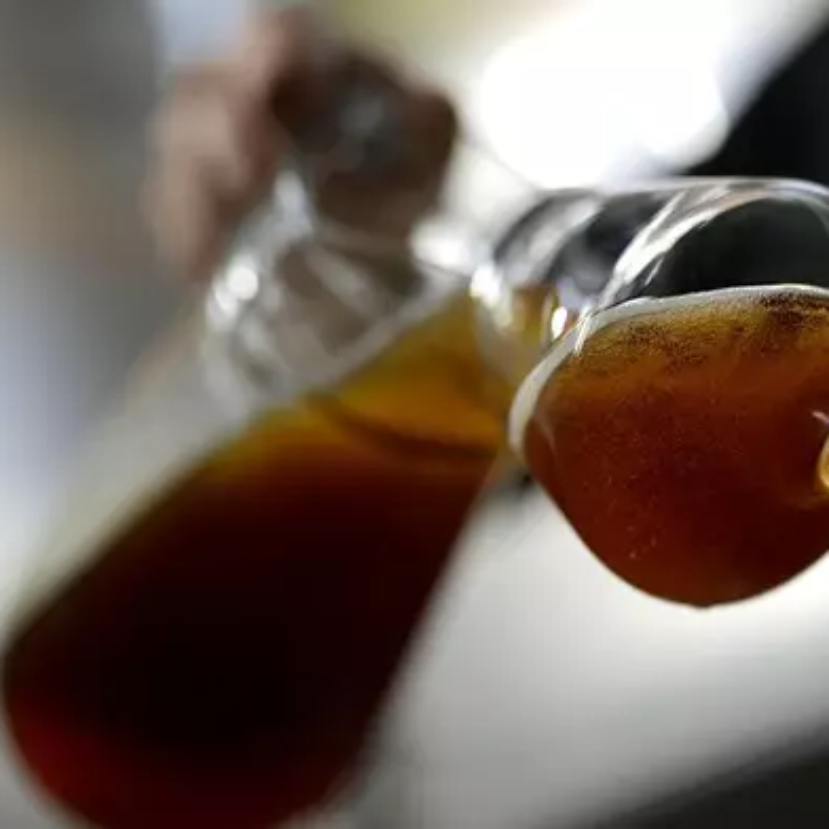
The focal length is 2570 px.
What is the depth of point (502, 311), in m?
0.639
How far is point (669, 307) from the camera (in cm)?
51.6
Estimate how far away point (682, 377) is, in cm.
50.8
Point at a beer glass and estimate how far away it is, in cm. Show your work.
Pixel: (696, 371)
Opposite edges: (646, 189), (756, 595)
Span in pixels = √((756 - 646)² + (595 - 189)²) = 421 px
Physical span ≈ 8.5 cm
Depth = focal length × physical span / span in pixels = 2570 × 8.5 / 421 = 51.9 cm
